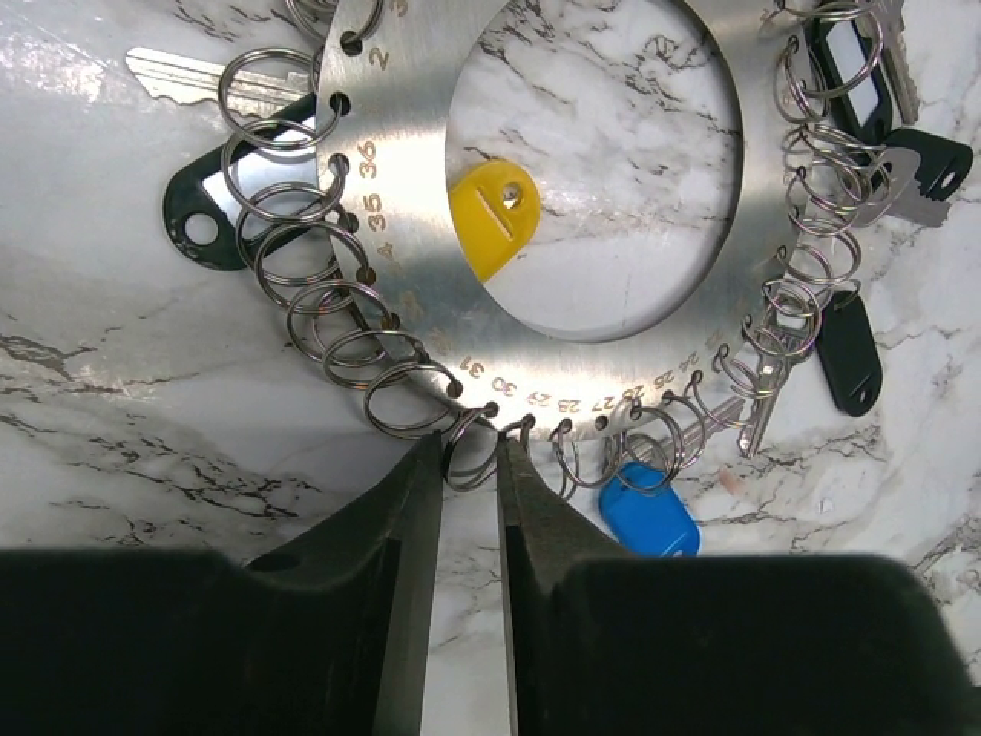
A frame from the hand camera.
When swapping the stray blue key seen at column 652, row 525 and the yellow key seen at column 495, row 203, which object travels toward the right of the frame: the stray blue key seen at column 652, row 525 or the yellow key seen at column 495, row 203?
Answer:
The yellow key.
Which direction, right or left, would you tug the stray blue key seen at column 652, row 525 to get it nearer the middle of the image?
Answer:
Left.
